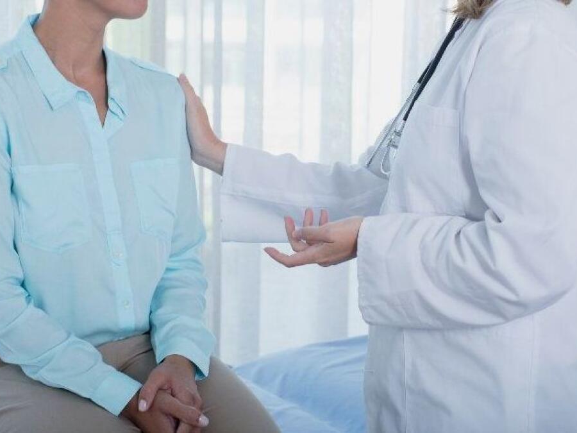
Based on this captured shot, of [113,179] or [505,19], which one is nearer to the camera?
[505,19]

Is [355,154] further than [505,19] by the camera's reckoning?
Yes

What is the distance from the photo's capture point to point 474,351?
1.25 metres

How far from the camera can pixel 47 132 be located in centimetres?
144

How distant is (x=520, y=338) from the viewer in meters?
1.24

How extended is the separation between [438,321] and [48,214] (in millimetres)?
620

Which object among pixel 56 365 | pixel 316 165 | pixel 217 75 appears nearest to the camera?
pixel 56 365

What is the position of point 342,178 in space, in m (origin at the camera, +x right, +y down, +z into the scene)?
(0.10, -0.07, 1.63)

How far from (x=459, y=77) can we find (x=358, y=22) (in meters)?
1.77

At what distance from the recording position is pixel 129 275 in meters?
1.50

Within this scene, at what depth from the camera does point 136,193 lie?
1.52 m

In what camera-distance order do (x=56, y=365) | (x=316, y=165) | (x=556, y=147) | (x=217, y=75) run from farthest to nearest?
1. (x=217, y=75)
2. (x=316, y=165)
3. (x=56, y=365)
4. (x=556, y=147)

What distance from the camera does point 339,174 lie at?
1634 mm

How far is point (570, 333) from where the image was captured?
50.4 inches

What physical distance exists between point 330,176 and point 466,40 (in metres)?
0.43

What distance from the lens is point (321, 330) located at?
3.06m

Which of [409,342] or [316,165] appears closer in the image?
[409,342]

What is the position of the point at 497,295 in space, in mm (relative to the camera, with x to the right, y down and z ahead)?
(271, 102, 1198)

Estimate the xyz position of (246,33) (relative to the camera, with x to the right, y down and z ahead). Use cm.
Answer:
(-13, -55, 278)

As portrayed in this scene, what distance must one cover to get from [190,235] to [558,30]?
73cm

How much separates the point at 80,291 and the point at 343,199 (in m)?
0.48

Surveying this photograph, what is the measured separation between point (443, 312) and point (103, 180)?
0.59 m

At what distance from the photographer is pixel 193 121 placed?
5.43ft
